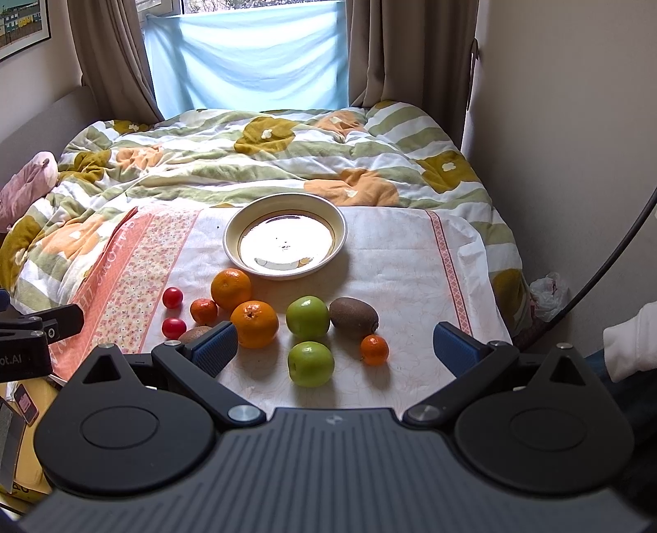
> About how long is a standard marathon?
About 42.2 kilometres
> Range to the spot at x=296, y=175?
Approx. 100.7cm.
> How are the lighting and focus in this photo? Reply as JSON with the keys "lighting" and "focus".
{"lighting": "soft daylight, brightest near the window", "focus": "mostly sharp"}
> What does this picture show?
A dark gripper faces an assortment of fruit and a shallow cream dish laid out on a cloth on a bed.
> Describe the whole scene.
A bed with a floral and striped cover stands in front of a window with brown curtains and a light blue cloth across it. On a white cloth with red patterned edges are a shallow cream dish and a group of fruit, including green apples and orange citrus fruit. Dark gripper parts fill the bottom of the view.
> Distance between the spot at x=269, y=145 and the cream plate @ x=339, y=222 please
Approx. 72.2cm.
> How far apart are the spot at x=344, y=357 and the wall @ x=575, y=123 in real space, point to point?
Approx. 91.2cm.
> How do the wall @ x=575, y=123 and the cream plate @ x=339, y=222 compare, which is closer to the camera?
The cream plate.
